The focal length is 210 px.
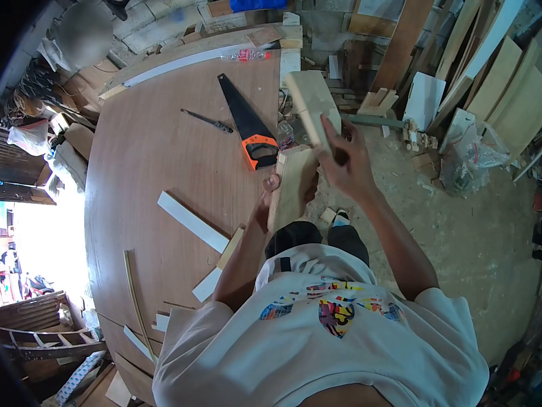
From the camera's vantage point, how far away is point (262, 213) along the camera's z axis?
1.358ft

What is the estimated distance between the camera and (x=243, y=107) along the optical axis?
0.79 metres

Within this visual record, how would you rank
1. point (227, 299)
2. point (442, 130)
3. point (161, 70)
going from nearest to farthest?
point (227, 299) → point (161, 70) → point (442, 130)

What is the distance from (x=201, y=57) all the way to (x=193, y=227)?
81.4 centimetres

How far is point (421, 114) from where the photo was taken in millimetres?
1266

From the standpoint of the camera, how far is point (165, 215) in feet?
2.63

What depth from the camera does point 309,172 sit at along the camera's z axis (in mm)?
369

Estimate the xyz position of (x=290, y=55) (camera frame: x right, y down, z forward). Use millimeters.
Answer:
(67, -676, 776)

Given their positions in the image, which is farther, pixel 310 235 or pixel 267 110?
pixel 267 110

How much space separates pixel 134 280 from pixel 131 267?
0.217 feet

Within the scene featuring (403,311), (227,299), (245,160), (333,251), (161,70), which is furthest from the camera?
(161,70)

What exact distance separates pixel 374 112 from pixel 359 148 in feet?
4.45

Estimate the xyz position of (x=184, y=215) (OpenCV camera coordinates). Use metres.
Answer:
(-0.345, 0.046, 0.782)

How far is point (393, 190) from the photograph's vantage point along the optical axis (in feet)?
4.64

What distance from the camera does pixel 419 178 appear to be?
4.579 feet

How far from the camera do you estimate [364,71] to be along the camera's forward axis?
128.7 cm

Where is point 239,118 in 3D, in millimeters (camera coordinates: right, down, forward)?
(-132, -341, 783)

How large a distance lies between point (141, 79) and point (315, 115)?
1218 mm

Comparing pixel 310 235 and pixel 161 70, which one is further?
pixel 161 70

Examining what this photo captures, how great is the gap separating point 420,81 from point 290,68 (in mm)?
1115

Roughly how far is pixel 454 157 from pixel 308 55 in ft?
4.57

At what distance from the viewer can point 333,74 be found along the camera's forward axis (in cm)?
141.1

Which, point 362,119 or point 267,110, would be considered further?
point 362,119
